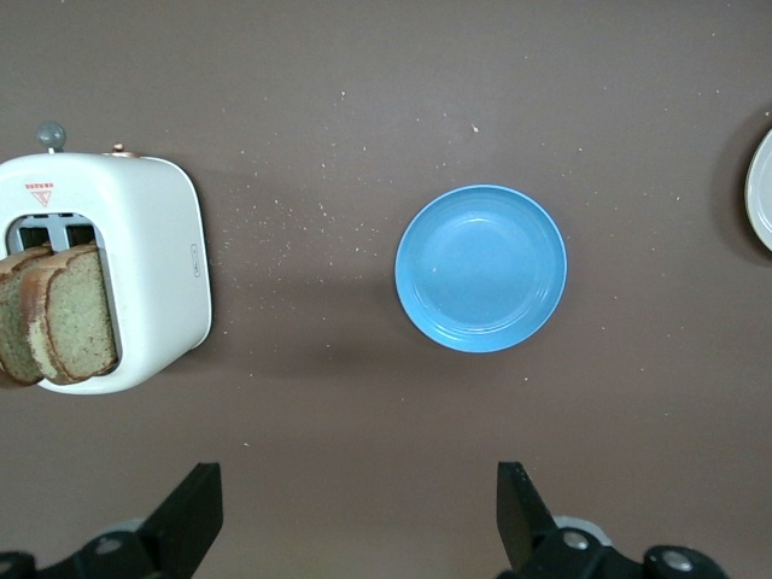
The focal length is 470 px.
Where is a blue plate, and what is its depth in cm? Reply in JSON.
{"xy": [480, 268], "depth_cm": 55.9}
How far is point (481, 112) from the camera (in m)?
0.527
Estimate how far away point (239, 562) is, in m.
0.668
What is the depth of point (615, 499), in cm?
63.2
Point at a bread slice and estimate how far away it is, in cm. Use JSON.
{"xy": [65, 310], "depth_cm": 36.9}
